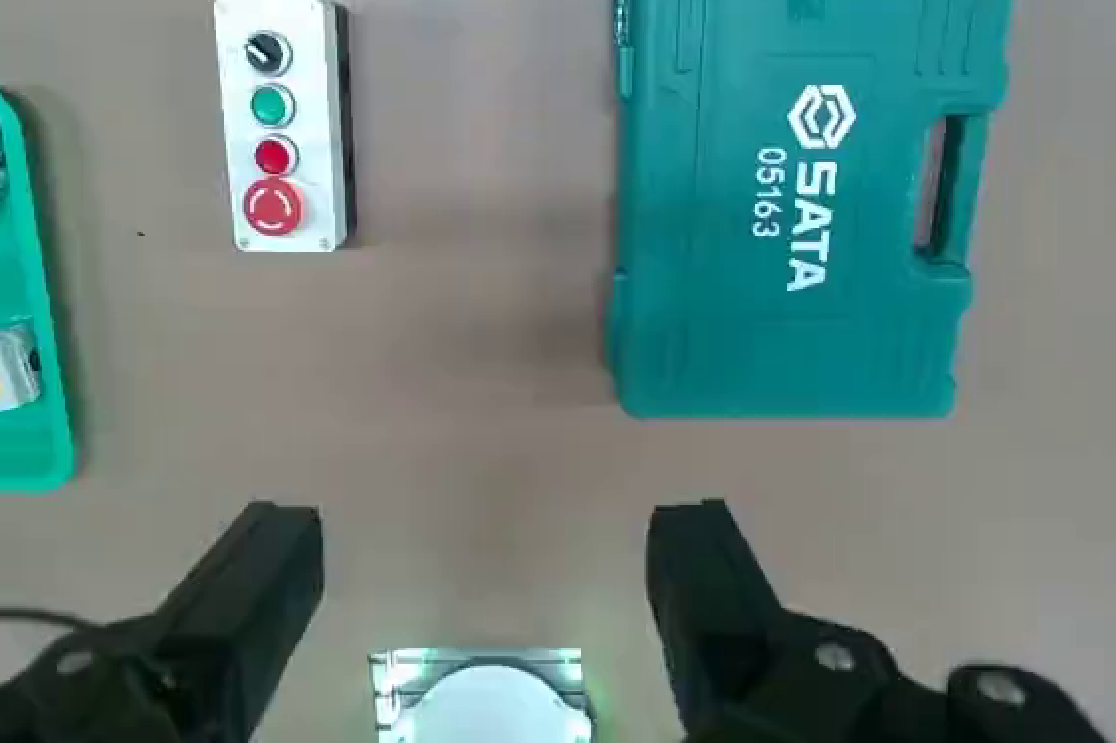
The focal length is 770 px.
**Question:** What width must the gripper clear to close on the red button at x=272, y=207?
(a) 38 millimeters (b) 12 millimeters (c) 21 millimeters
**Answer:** a

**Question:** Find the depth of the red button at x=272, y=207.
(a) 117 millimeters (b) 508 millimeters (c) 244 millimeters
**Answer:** b

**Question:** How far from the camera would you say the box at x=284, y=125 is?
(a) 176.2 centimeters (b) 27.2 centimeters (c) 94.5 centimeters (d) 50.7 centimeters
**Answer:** d

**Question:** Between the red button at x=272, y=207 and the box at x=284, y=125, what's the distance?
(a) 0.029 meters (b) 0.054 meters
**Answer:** b

